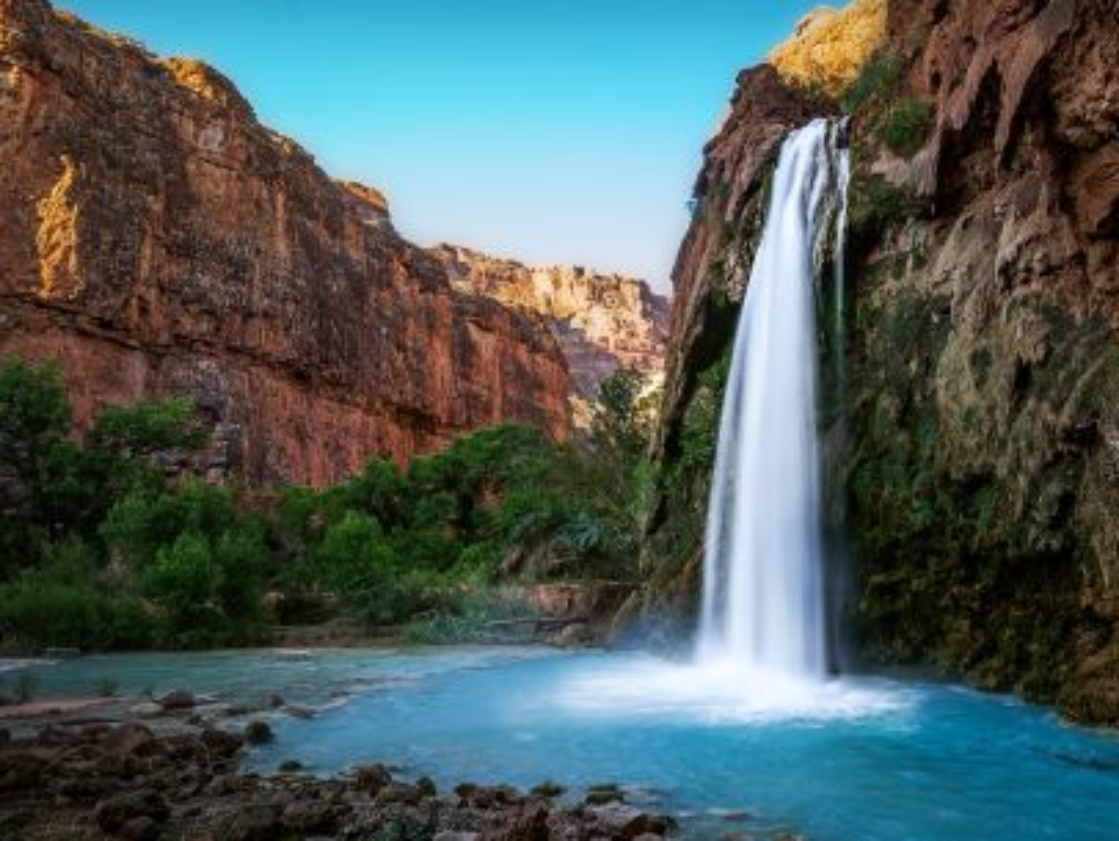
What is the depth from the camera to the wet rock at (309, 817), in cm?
556.6
